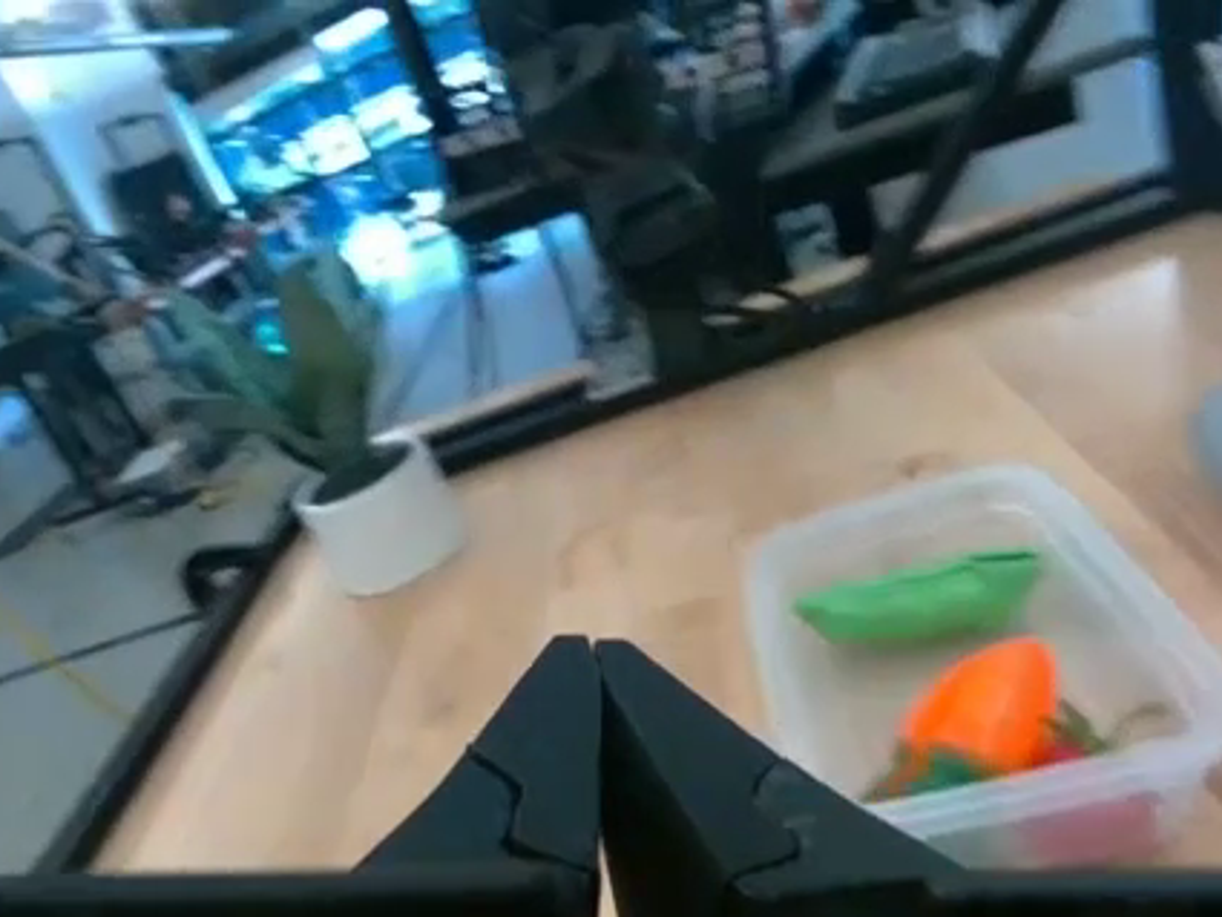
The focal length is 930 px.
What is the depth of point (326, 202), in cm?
455.7
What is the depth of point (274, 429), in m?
0.597
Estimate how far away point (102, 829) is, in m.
0.509
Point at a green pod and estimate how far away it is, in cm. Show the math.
Pixel: (953, 599)
Edges: (802, 617), (1032, 586)
Size in the image = sqrt((1032 - 802)^2 + (617 - 586)^2) = 232 px
Actual size: about 8.7 cm
Depth = focal length * actual size / size in the image = 930 * 8.7 / 232 = 34.9 cm
